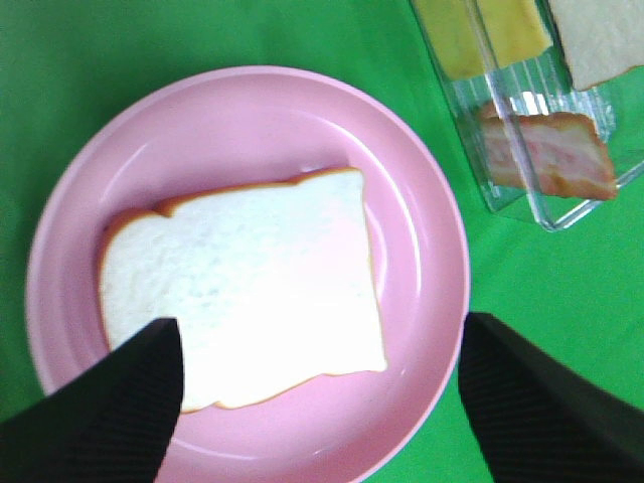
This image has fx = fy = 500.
Along the viewing direction, how far away is the surface at (495, 244)?
Around 32.0 cm
Give the 3D distance separating the surface at (170, 294) and the surface at (284, 217).
Around 6.0 cm
I'd like the distance from the camera to the surface at (169, 32).
Around 23.1 cm
depth from camera for the surface at (210, 191)
Around 22.6 cm
Estimate the true distance between the surface at (210, 191) and the surface at (316, 172).
Around 5.3 cm
